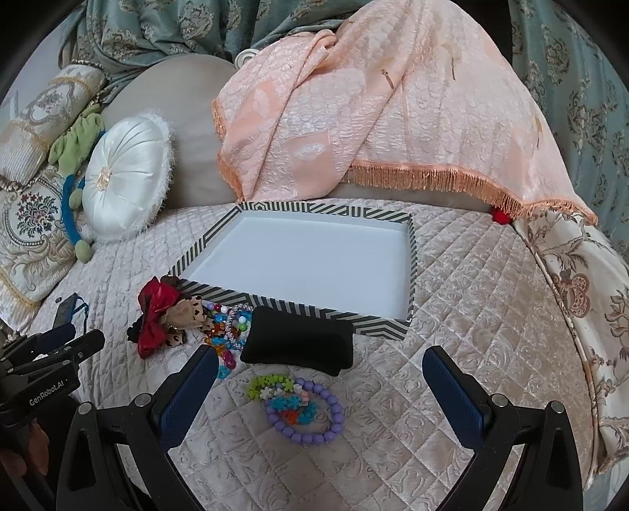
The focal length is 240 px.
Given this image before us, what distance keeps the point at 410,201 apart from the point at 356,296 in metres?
0.323

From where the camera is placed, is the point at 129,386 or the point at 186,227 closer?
the point at 129,386

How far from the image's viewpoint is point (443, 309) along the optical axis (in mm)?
271

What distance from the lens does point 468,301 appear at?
27.7cm

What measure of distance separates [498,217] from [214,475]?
0.688 metres

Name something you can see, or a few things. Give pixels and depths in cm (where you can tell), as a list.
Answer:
- fringed peach blanket (374, 118): 38.7 cm
- purple bead bracelet (307, 438)
- striped tray (409, 271)
- mixed bead bracelets (232, 326)
- black pouch (297, 340): 21.5 cm
- quilted bed (472, 314): 25.9 cm

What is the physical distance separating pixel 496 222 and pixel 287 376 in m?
0.556

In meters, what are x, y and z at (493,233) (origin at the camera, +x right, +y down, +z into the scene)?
(0.363, -0.094, 0.398)

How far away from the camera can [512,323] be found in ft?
0.780

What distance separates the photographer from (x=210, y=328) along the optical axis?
0.849ft

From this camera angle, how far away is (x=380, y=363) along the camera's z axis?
229 millimetres

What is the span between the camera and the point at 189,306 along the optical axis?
241 millimetres

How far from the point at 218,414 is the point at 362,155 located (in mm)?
490

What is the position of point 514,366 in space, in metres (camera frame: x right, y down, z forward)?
(0.225, 0.100, 0.194)

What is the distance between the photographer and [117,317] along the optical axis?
29.9 cm

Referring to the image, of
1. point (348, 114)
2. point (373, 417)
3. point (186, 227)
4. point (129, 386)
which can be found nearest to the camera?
point (373, 417)

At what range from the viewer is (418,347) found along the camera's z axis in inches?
9.36

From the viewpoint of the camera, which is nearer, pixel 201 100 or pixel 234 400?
pixel 234 400
